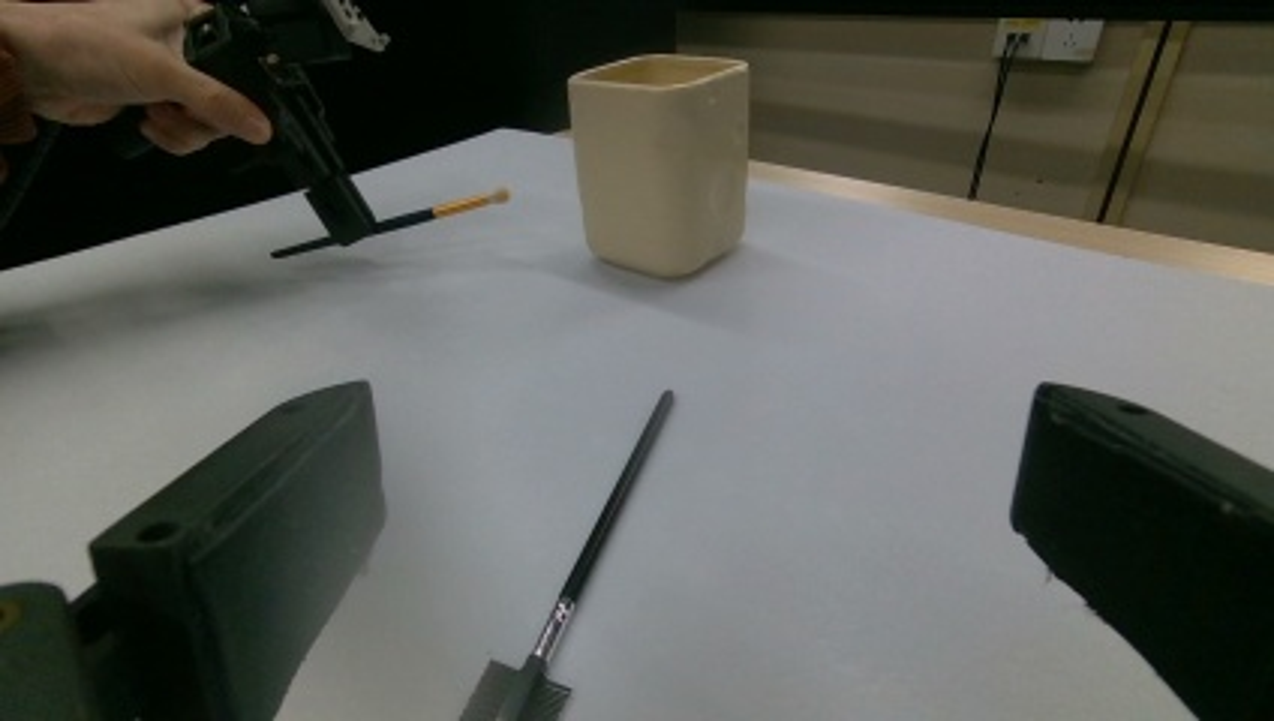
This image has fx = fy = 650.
Operator: What width must the gripper clear to close on the cup located at <656, 103>?
Robot: 9.7 cm
